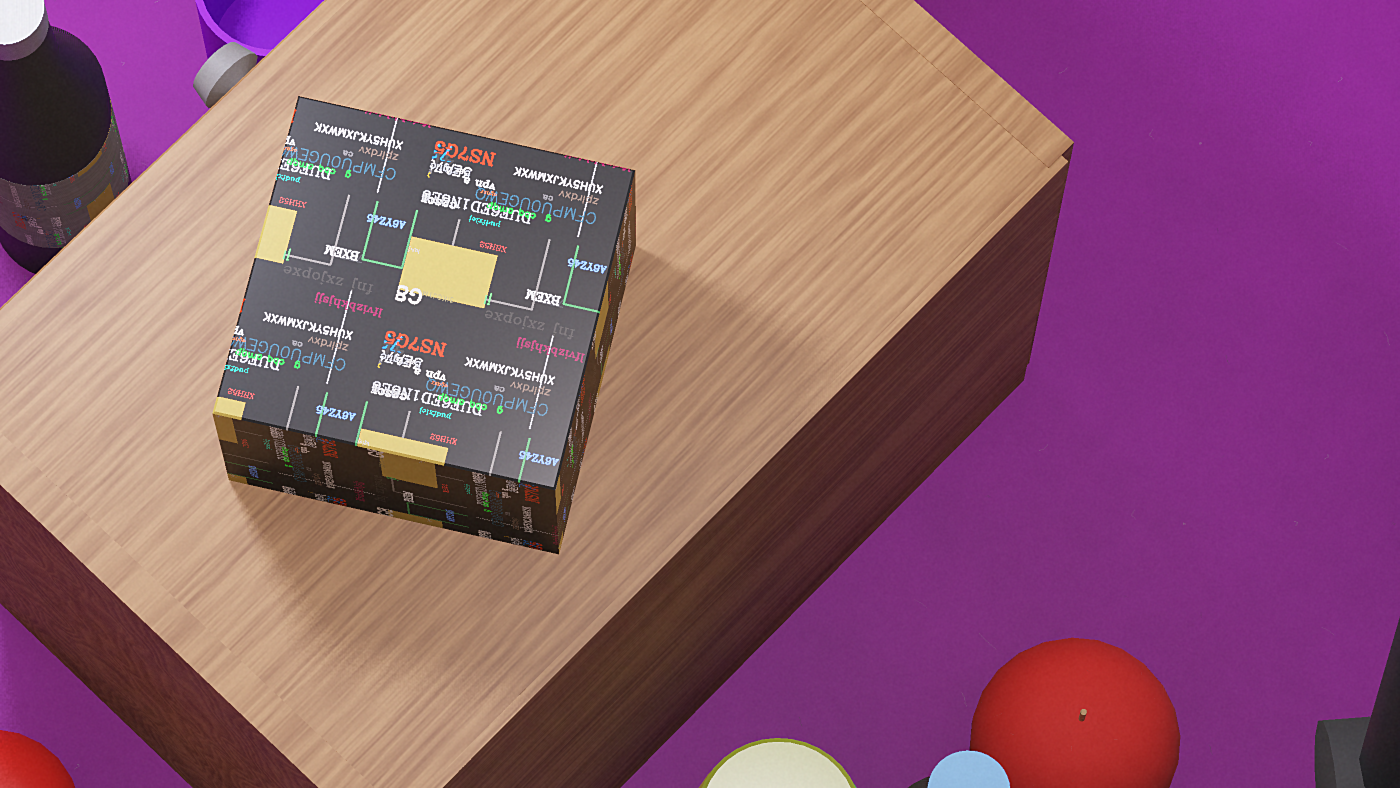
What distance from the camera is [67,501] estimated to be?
205.2cm

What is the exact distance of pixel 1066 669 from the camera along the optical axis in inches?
87.94

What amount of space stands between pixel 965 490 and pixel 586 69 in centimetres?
31.6

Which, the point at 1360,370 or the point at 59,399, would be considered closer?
the point at 59,399

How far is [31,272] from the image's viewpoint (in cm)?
235.7

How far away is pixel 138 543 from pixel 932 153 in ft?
1.069

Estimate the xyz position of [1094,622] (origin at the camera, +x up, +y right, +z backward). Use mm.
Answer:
(-93, 161, -2315)

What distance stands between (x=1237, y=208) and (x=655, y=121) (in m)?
0.364

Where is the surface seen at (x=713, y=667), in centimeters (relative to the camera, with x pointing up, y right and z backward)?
(-10.9, 0.5, -226.3)

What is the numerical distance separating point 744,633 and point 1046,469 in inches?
6.21

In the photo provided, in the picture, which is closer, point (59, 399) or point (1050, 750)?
point (59, 399)

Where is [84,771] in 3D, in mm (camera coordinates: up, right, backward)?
(-153, -249, -2293)

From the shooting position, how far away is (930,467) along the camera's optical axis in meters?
2.322

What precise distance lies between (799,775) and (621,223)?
284 mm

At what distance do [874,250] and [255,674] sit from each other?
0.276m

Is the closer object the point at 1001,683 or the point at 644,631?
the point at 644,631

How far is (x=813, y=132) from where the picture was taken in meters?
2.098

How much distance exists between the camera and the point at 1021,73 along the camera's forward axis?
7.833ft

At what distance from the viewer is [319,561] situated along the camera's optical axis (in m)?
2.046

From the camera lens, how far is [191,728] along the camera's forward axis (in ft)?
7.080

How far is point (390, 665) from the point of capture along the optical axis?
6.675 ft
